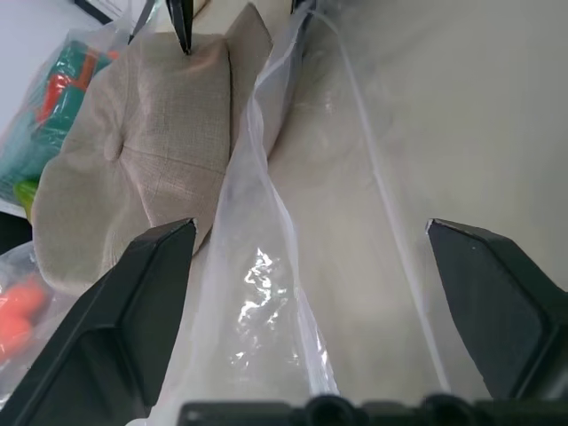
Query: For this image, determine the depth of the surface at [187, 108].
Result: approx. 19.7 centimeters
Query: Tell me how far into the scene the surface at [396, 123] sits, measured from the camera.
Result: approx. 13.9 centimeters
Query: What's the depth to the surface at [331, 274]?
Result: approx. 13.3 centimeters
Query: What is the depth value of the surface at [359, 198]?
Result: approx. 13.8 centimeters
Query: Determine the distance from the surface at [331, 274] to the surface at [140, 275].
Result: approx. 8.1 centimeters
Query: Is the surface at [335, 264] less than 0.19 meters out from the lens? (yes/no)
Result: yes
